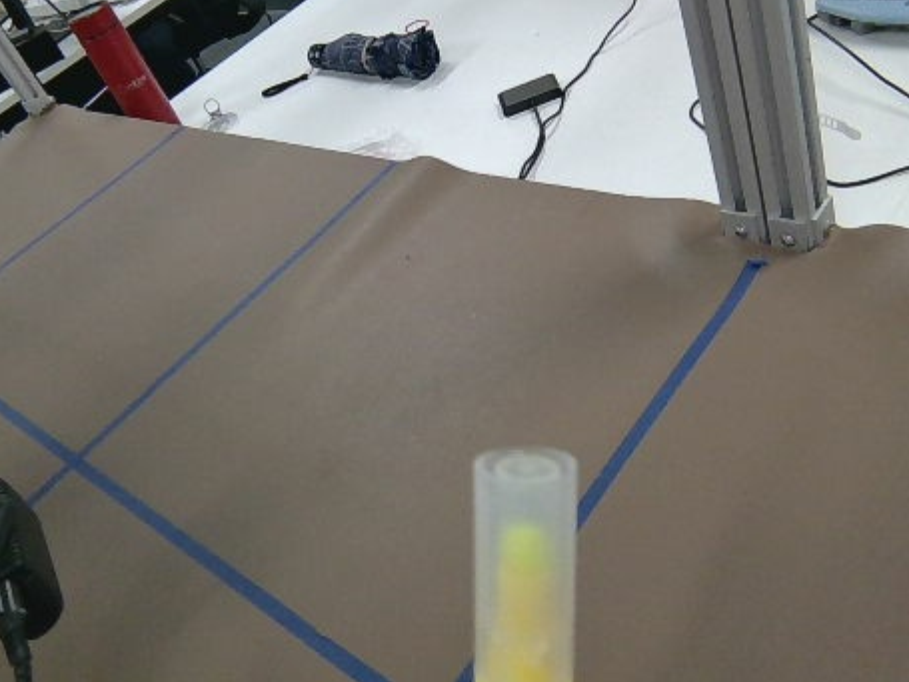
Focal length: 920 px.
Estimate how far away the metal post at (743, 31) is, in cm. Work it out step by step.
Real size ≈ 6.5 cm
Edges: (688, 40), (805, 23)
Size in the image = sqrt((805 - 688)^2 + (40 - 23)^2) = 118 px
Depth = focal length * real size / size in the image = 920 * 6.5 / 118 = 50.7 cm
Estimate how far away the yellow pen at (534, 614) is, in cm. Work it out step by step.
Real size ≈ 1.5 cm
Edges: (476, 614), (572, 614)
Size in the image = 572 - 476 = 96 px
Depth = focal length * real size / size in the image = 920 * 1.5 / 96 = 14.4 cm
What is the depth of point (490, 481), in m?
0.143
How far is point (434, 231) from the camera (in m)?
0.785
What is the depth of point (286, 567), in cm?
56.5
